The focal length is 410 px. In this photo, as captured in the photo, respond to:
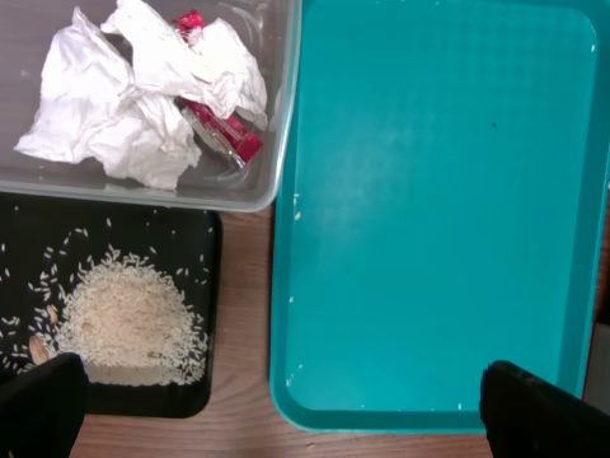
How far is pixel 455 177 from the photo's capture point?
38.7cm

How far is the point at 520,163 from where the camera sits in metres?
0.392

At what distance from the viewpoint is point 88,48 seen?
1.049ft

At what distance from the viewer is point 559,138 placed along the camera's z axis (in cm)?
39.3

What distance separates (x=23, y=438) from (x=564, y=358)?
0.470m

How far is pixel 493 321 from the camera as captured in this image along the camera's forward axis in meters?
0.407

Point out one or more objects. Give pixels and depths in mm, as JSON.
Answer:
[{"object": "wrapper", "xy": [217, 127], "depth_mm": 325}]

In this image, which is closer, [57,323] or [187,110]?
[187,110]

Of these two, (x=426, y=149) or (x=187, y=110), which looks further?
(x=426, y=149)

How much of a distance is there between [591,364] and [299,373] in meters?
0.293

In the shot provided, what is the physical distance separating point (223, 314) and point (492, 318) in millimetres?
259

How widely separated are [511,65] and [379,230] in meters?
0.191

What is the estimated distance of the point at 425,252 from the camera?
392mm

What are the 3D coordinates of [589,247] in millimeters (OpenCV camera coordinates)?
(267, 17, 397)

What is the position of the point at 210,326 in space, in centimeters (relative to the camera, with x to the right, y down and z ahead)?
(-8.7, 8.9, 37.4)

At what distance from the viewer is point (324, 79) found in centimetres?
36.4

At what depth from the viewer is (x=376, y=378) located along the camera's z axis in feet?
1.314

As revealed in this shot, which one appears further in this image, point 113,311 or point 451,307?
point 451,307
